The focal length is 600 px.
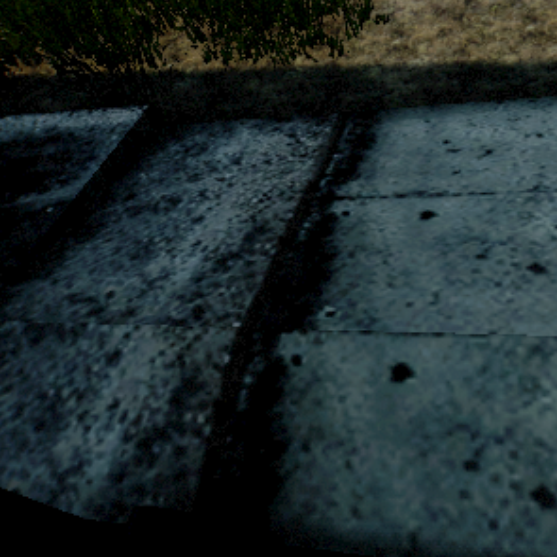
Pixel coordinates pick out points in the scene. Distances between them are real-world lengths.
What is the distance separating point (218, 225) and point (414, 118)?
5.18 feet

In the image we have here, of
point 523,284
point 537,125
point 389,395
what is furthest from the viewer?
point 537,125

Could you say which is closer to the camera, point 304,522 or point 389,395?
point 304,522

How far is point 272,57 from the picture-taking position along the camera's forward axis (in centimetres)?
479

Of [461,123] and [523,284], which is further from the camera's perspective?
[461,123]

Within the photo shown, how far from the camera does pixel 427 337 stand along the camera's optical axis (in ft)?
8.06

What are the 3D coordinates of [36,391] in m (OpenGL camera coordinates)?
(-1.10, -0.52, -2.96)

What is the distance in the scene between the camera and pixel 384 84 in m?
4.39

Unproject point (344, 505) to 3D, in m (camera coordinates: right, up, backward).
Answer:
(0.25, -0.82, -2.22)

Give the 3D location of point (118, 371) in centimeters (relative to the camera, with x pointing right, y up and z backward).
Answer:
(-72, -42, -287)

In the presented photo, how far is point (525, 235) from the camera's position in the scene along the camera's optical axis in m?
2.79

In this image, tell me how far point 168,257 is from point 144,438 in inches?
42.7

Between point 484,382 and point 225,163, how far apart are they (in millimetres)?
2479

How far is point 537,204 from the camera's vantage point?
9.69 ft

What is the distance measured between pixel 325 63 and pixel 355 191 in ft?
5.73

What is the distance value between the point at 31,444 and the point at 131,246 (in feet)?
3.98

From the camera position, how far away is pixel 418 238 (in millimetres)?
2975

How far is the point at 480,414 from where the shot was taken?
2.22 metres

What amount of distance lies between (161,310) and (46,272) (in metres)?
0.92

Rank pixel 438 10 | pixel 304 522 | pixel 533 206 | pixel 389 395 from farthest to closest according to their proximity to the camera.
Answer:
1. pixel 438 10
2. pixel 533 206
3. pixel 389 395
4. pixel 304 522

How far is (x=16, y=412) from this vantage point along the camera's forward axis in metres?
2.93

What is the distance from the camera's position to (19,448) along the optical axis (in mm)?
2818

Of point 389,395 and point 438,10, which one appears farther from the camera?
point 438,10
